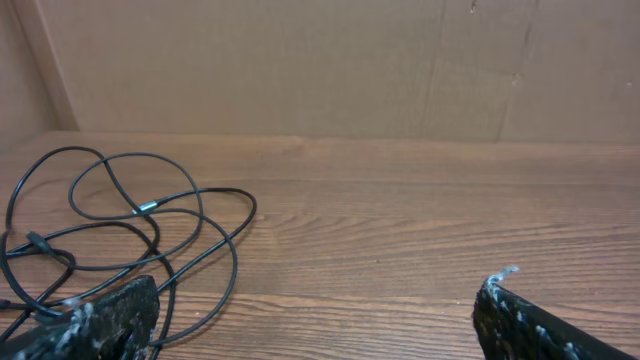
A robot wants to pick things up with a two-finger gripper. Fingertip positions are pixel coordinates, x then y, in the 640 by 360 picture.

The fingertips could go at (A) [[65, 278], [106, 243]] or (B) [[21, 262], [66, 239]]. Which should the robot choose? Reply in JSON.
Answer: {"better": "B", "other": "misses"}

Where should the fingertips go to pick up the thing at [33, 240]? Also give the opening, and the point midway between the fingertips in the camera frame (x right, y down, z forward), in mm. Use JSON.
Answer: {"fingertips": [[32, 261], [64, 244]], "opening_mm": 30, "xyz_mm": [-285, 75, 336]}

